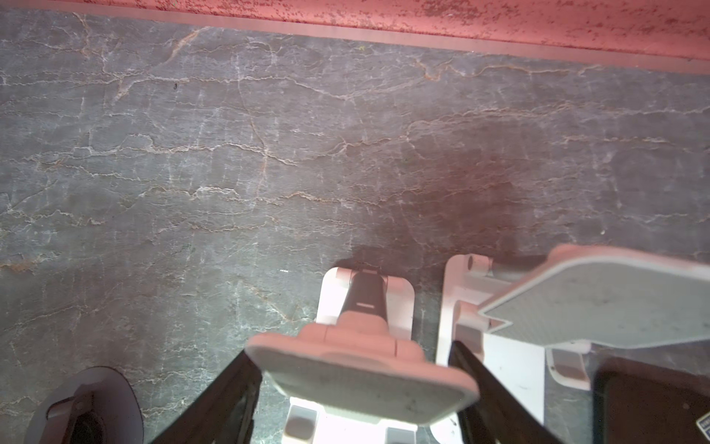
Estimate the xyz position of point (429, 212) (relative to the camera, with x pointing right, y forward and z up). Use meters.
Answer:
(0.062, 0.195, 0.002)

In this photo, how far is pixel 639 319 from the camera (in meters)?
0.084

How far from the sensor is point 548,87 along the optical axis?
21.6cm

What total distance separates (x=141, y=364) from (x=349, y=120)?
0.239m

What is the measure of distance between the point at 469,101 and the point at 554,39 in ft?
0.367

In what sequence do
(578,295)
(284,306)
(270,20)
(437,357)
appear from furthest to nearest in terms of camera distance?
(270,20) > (284,306) > (437,357) > (578,295)

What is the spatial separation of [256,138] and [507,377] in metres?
0.253

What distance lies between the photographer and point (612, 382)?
6.11 inches

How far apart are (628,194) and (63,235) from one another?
1.495 feet

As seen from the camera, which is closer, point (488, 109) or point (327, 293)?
point (327, 293)

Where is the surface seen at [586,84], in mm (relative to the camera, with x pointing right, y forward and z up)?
(202, 214, 104)

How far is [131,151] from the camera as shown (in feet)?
0.748

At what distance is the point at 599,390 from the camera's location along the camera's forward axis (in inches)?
6.20

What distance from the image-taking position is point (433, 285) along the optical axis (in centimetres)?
18.2

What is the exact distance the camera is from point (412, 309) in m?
0.172

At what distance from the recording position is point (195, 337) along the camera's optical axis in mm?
184

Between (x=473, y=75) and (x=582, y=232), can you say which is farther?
(x=473, y=75)

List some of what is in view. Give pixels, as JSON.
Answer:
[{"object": "empty stand", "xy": [361, 376]}]
